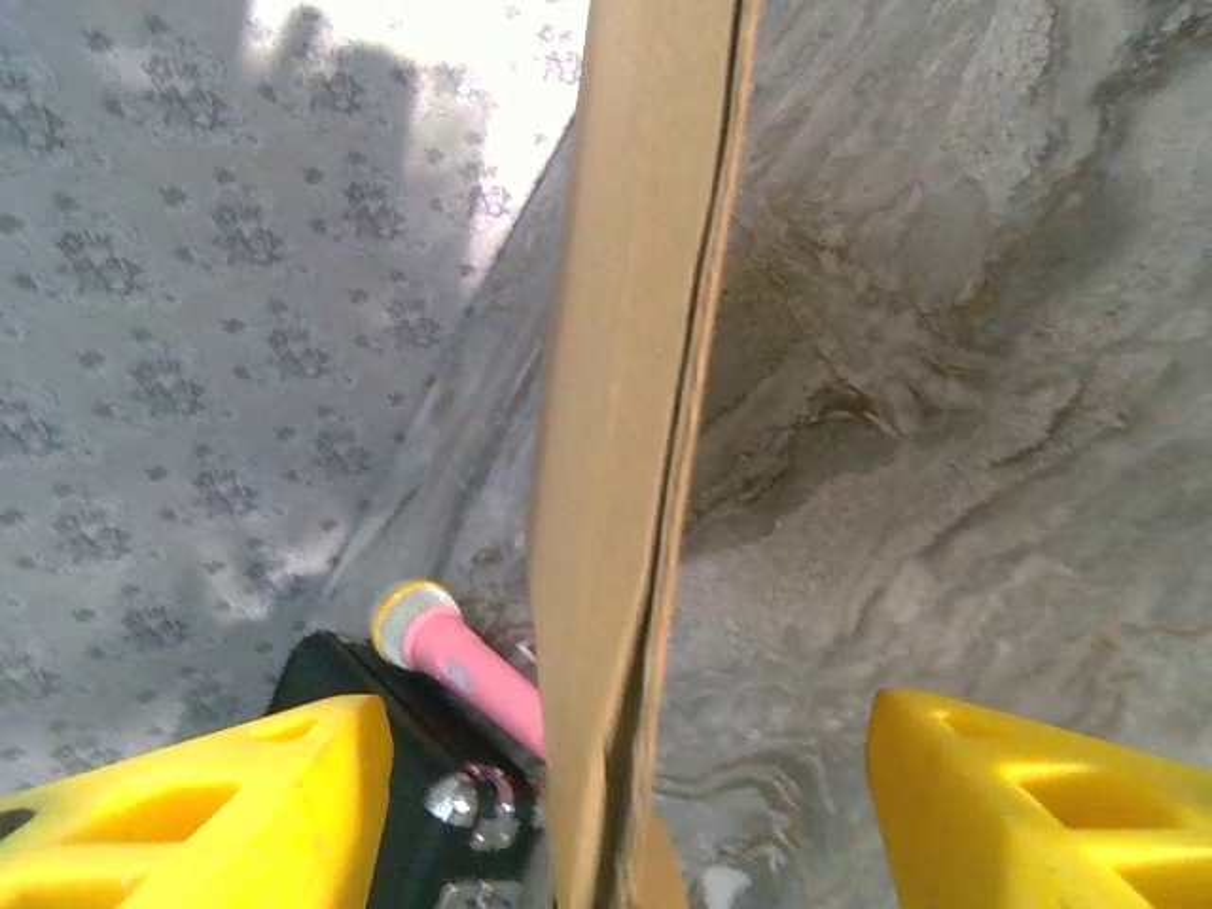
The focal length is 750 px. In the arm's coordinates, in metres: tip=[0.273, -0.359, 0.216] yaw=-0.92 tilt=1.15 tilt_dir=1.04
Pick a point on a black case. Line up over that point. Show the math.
Black case: pixel (464, 860)
Going straight down, the gripper lands at: (1054, 836)
Error right in the picture: about -0.220 m
Error up in the picture: about 0.000 m
Picture right, in the arm's axes = (cos(yaw), sin(yaw)) = (cos(-0.92), sin(-0.92)) = (0.606, -0.796)
Picture up, in the arm's axes = (-sin(yaw), cos(yaw)) = (0.796, 0.606)
Move = error right * picture right + error up * picture up = -0.220 * (0.606, -0.796) + 0.000 * (0.796, 0.606) = (-0.133, 0.175) m
Target = tip + move = (0.273, -0.359) + (-0.133, 0.175) = (0.140, -0.184) m
Distance to move = sqrt((-0.133)^2 + 0.175^2) = 0.220 m
Lined up already (within 0.02 m)? 0.220 >= 0.02, so no
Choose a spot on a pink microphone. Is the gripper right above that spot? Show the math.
Pink microphone: pixel (419, 633)
Going straight down, the gripper lands at: (1054, 836)
Error right in the picture: about -0.282 m
Error up in the picture: about 0.113 m
Picture right, in the arm's axes = (cos(yaw), sin(yaw)) = (cos(-0.92), sin(-0.92)) = (0.606, -0.796)
Picture up, in the arm's axes = (-sin(yaw), cos(yaw)) = (0.796, 0.606)
Move = error right * picture right + error up * picture up = -0.282 * (0.606, -0.796) + 0.113 * (0.796, 0.606) = (-0.081, 0.293) m
Target = tip + move = (0.273, -0.359) + (-0.081, 0.293) = (0.192, -0.066) m
Distance to move = sqrt((-0.081)^2 + 0.293^2) = 0.304 m
Lined up (within 0.02 m)? 0.304 >= 0.02, so no
